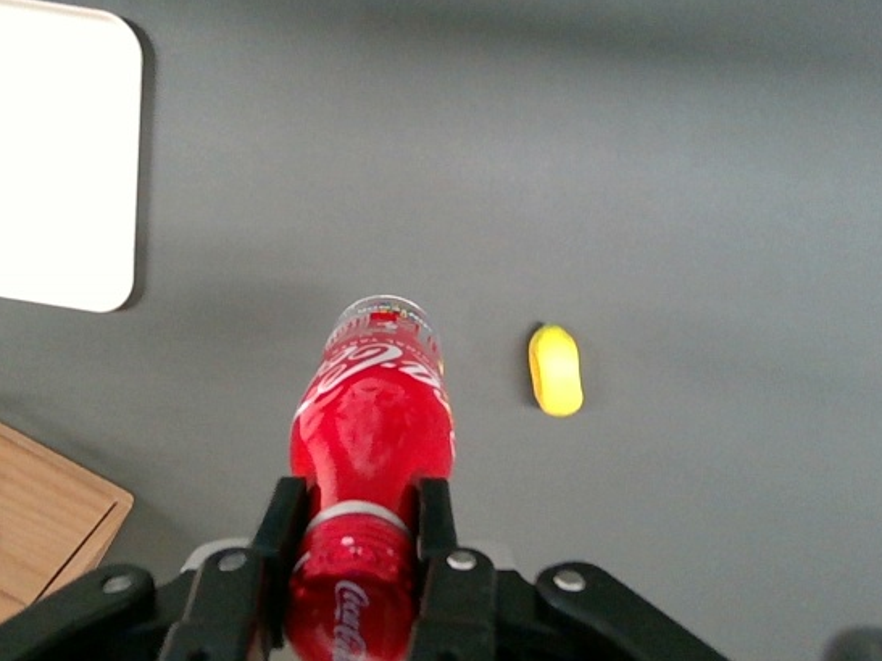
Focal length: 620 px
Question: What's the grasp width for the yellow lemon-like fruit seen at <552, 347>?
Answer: 1.6in

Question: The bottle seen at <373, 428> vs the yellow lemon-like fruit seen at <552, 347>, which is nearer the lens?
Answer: the bottle

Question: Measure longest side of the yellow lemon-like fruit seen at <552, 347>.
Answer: 3.2in

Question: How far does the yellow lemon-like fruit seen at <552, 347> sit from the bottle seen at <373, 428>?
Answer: 16.4in

